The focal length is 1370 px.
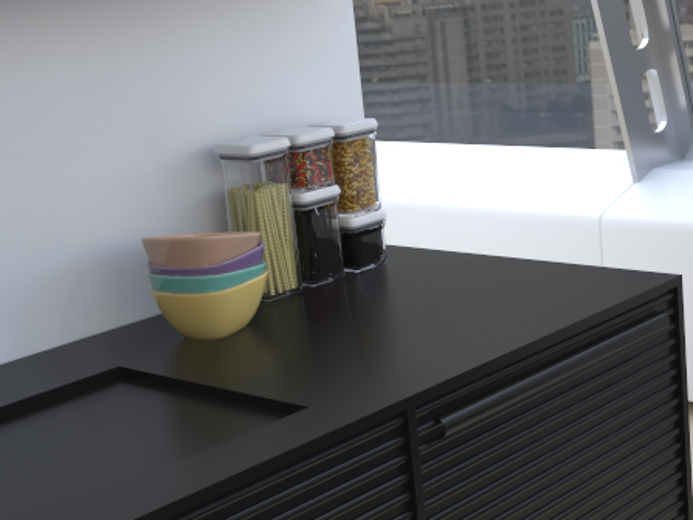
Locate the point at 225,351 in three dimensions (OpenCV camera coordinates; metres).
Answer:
(-0.21, 0.16, 2.44)

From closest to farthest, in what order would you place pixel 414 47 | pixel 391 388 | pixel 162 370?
pixel 391 388 < pixel 162 370 < pixel 414 47

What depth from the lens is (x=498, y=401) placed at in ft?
7.30

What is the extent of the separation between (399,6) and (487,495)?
325 centimetres

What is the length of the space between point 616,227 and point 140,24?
2073mm

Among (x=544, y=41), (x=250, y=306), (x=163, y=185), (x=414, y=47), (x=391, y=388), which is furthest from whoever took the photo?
(x=414, y=47)

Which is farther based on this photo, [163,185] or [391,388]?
[163,185]

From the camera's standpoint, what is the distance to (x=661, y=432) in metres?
2.64

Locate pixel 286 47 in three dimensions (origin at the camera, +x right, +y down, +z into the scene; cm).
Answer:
(-13, -45, 295)

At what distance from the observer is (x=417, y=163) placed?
17.1ft

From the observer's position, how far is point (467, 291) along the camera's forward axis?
2675 millimetres

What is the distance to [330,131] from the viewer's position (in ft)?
9.27

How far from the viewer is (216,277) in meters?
2.45

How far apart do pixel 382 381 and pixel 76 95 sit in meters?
0.85

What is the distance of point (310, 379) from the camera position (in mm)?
2223

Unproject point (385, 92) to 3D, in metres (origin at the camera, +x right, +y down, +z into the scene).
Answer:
(0.16, -0.67, 5.52)

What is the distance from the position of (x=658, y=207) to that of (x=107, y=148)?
84.7 inches

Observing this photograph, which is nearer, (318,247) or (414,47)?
(318,247)

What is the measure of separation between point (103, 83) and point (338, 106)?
2.03 feet

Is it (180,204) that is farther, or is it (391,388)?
(180,204)

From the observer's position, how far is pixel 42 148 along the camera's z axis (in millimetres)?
2553

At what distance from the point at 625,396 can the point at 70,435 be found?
1.01 m

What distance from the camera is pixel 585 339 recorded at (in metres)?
2.42
